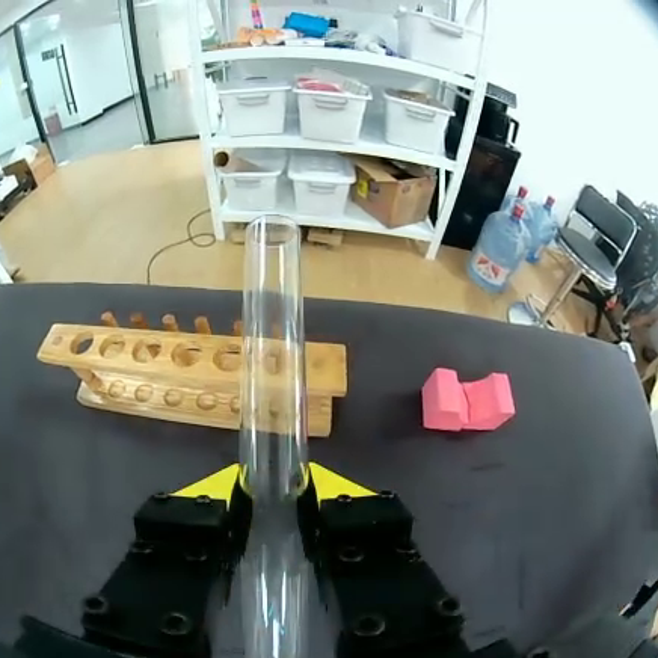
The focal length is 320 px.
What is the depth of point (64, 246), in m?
1.735
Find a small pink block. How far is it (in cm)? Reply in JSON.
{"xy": [489, 399], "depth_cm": 24.3}
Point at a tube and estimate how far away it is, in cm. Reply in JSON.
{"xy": [275, 572], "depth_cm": 8.6}
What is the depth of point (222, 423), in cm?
25.9
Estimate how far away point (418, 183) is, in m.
1.240
